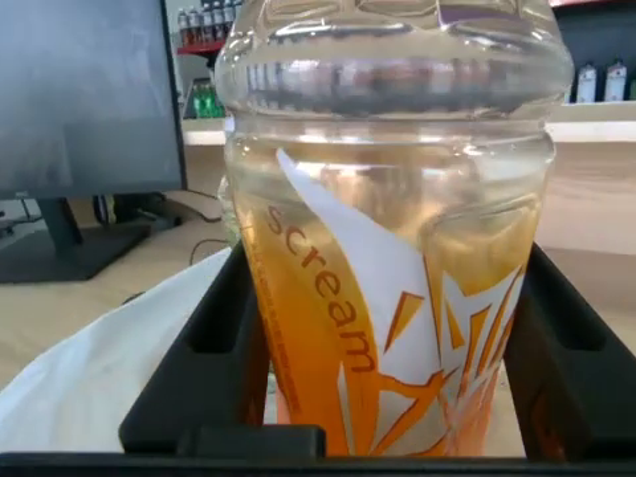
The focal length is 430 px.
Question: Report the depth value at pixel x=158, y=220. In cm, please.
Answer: Roughly 78.6 centimetres from the viewpoint.

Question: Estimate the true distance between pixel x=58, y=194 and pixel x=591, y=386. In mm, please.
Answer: ~724 millimetres

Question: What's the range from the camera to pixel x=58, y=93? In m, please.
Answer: Somewhere near 0.627 metres.

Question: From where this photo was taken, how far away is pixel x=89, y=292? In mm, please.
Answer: It's about 612 millimetres away.

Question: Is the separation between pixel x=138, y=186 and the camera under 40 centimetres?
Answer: No.

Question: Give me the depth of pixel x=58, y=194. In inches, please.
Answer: Estimated at 25.7 inches.

